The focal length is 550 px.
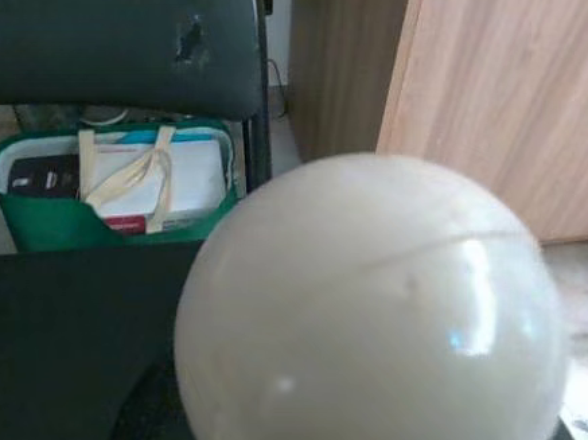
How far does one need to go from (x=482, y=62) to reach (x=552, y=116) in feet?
0.569

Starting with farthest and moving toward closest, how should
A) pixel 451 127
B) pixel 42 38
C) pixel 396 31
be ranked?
pixel 451 127 → pixel 396 31 → pixel 42 38

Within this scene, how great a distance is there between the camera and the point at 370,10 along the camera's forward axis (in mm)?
739

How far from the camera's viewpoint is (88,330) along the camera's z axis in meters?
0.464

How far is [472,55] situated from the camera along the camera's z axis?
696 mm

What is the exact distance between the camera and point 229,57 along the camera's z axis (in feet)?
1.262

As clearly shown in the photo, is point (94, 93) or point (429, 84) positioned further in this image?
point (429, 84)

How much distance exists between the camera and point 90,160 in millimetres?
863

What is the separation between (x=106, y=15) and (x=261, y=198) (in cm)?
34.6

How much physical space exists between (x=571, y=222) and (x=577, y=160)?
6.62 inches

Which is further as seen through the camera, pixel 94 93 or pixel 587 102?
pixel 587 102

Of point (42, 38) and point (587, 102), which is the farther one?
point (587, 102)

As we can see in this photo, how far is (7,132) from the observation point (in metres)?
1.215

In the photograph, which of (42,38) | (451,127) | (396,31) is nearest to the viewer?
(42,38)

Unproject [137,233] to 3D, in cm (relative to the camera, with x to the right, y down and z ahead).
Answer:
(-22.5, 2.1, 78.0)

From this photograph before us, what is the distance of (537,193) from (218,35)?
2.349ft

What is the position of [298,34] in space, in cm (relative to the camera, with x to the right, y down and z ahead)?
(0.8, -38.3, 115.2)

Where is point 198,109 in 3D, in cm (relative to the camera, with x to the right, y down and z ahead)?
(-6.9, -7.9, 39.8)

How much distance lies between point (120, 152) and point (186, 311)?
0.876 metres

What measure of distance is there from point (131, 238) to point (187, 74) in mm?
439

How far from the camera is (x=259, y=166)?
1.372 ft

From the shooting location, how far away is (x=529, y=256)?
0.217 feet

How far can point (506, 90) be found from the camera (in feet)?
2.463
